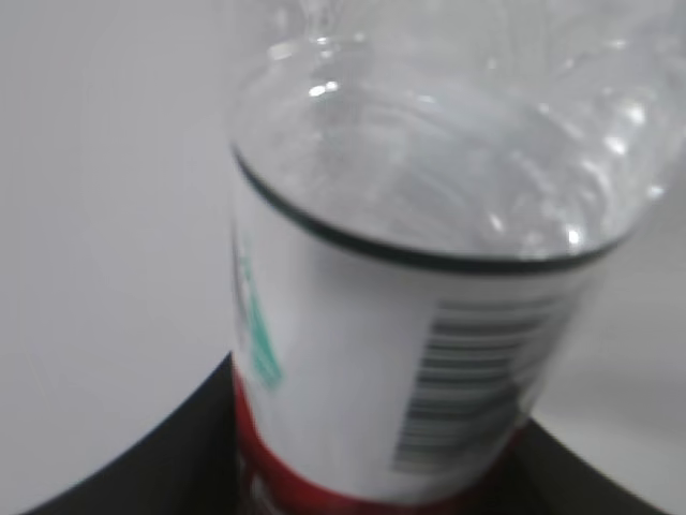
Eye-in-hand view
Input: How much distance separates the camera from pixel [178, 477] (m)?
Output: Roughly 0.072 metres.
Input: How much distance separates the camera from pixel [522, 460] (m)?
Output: Roughly 0.078 metres.
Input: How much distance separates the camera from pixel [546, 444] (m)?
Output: Roughly 0.084 metres.
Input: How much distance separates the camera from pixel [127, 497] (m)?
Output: Roughly 0.067 metres.
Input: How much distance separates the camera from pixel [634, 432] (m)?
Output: Roughly 0.219 metres.
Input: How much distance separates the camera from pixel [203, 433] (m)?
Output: Roughly 0.084 metres.
